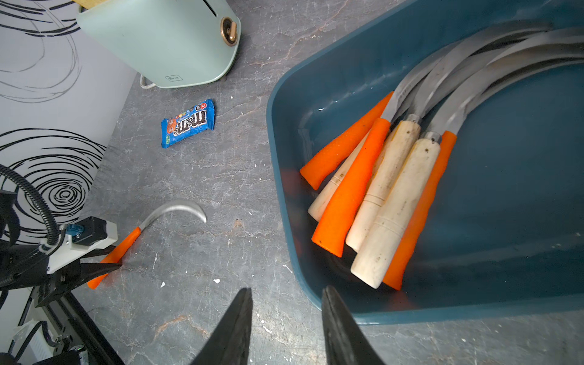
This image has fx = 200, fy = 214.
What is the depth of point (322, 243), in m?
0.20
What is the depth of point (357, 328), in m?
0.07
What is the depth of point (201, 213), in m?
0.34
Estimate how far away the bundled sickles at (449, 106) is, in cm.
19.3
